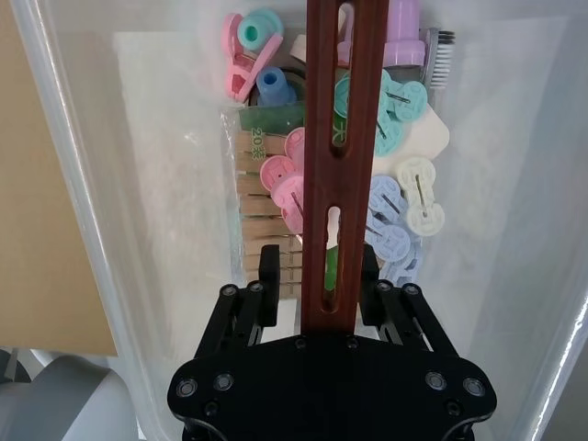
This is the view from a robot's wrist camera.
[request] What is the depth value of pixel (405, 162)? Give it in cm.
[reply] 24.5 cm.
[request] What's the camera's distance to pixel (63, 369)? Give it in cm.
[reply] 50.0 cm.
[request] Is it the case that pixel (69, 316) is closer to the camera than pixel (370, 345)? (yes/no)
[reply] No.
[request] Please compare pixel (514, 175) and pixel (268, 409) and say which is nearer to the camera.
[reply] Pixel (268, 409).
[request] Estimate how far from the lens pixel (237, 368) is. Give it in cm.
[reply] 11.5 cm.
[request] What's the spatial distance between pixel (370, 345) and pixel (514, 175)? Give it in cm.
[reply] 20.8 cm.
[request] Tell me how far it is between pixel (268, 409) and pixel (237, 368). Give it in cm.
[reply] 1.8 cm.
